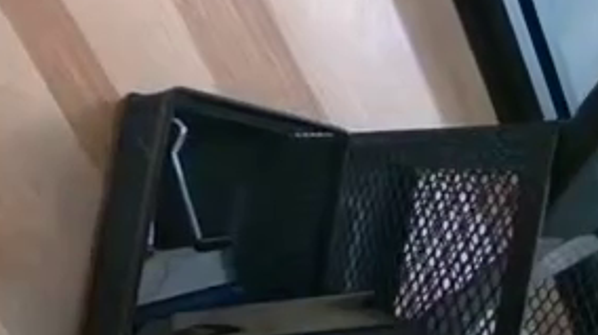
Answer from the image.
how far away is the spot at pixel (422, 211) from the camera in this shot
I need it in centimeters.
19.8 centimeters
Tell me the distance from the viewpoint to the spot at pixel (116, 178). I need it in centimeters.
18.1 centimeters
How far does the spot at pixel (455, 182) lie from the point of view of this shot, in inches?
7.7 inches
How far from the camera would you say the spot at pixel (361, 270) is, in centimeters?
20.6 centimeters
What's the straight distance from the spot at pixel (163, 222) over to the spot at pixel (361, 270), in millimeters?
61 millimeters
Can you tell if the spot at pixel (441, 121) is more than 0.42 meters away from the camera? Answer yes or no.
no
